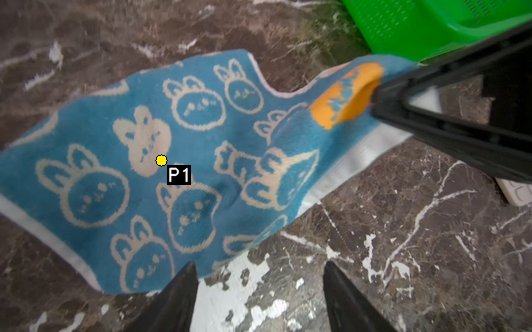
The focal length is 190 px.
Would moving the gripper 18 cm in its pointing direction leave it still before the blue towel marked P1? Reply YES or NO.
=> NO.
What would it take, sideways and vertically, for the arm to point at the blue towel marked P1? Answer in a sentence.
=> Go 8.8 cm to the left and 1.4 cm up.
